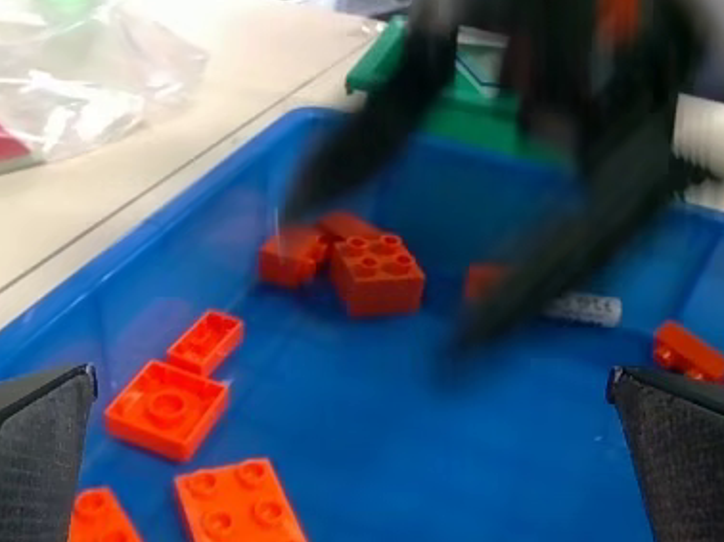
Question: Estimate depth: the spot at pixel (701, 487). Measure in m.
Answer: around 0.084 metres

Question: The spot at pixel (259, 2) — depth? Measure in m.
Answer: around 0.734 metres

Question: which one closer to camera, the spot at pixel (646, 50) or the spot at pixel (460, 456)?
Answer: the spot at pixel (646, 50)

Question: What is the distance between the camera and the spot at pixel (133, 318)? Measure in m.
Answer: around 0.247 metres

